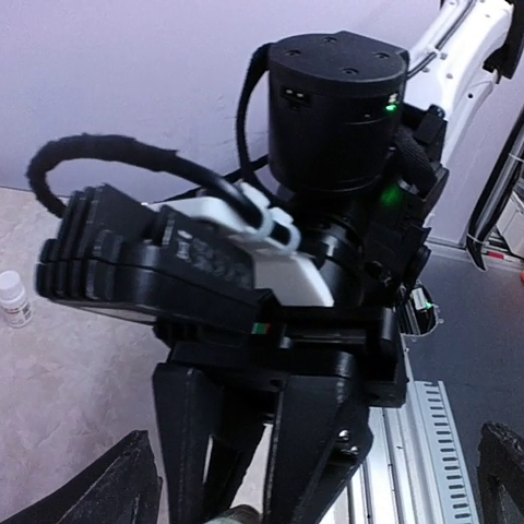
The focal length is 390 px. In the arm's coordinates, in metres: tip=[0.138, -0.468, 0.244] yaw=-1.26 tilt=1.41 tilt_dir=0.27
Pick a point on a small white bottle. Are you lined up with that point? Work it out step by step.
Small white bottle: at (13, 300)
Spot straight below the gripper: (305, 474)
Gap right in the image ~ -0.277 m
Gap up in the image ~ 0.191 m
Image right, in the arm's axes = (cos(yaw), sin(yaw)) = (cos(-1.26), sin(-1.26)) = (0.306, -0.952)
Image up, in the arm's axes = (-sin(yaw), cos(yaw)) = (0.952, 0.306)
Move = gap right * image right + gap up * image up = -0.277 * (0.306, -0.952) + 0.191 * (0.952, 0.306) = (0.097, 0.322) m
Target = tip + move = (0.138, -0.468) + (0.097, 0.322) = (0.235, -0.146) m
Length of the move = sqrt(0.097**2 + 0.322**2) = 0.336 m
Lined up (within 0.02 m)? 0.336 >= 0.02, so no
